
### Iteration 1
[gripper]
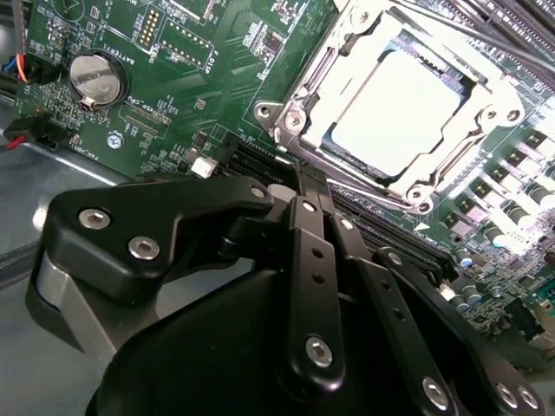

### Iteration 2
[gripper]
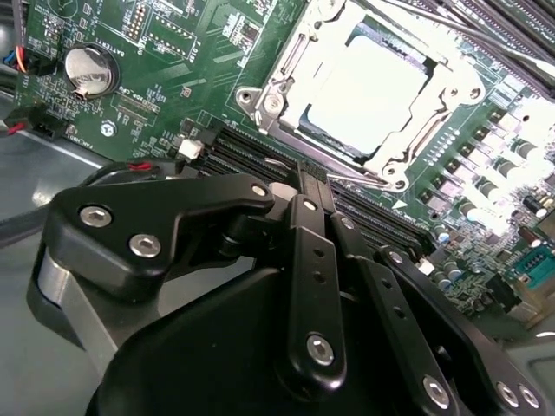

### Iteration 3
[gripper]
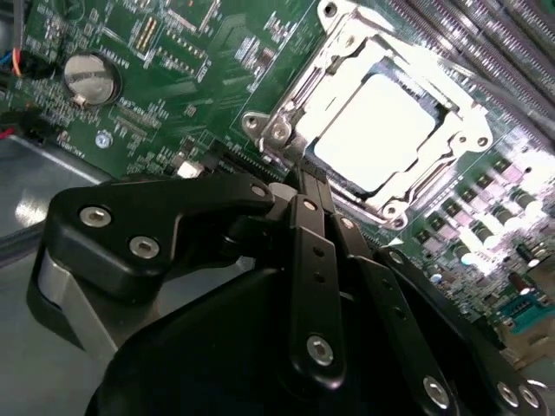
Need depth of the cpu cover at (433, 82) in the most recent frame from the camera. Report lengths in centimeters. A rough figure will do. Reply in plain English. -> The cpu cover at (433, 82) in the most recent frame has a depth from the camera of 15 centimetres.
